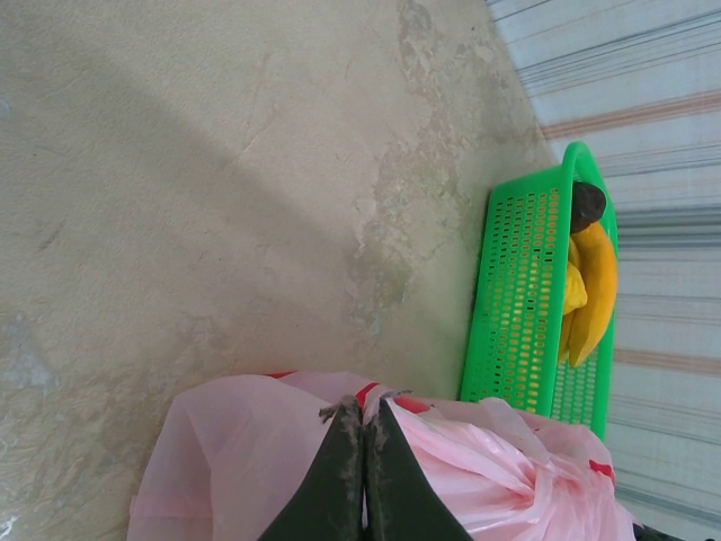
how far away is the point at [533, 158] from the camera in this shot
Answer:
0.627 m
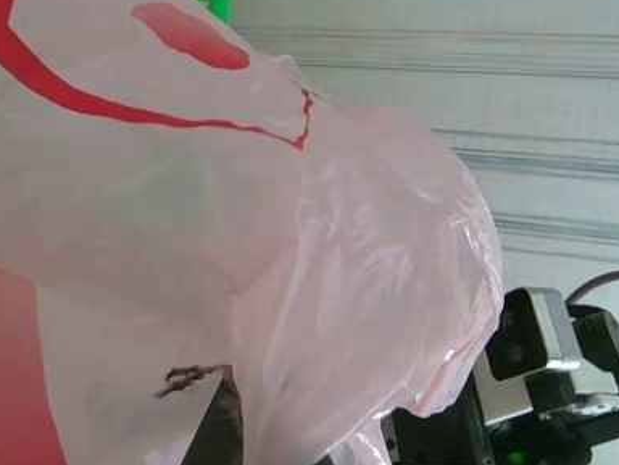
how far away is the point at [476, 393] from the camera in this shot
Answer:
0.362 m
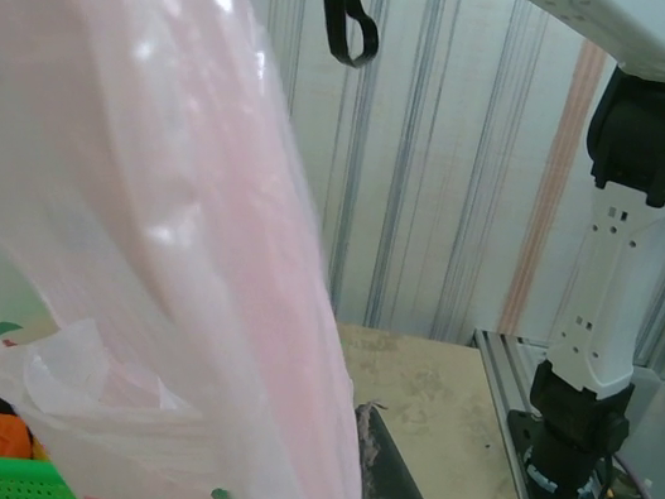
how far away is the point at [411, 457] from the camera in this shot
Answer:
0.535 m
